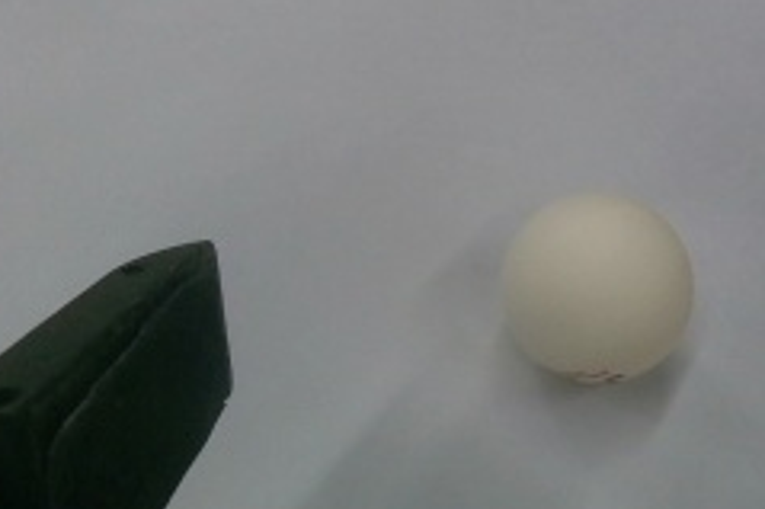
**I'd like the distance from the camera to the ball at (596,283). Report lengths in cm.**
Approximately 13.2 cm.

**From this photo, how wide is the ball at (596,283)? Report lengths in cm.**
Looks like 3.9 cm.

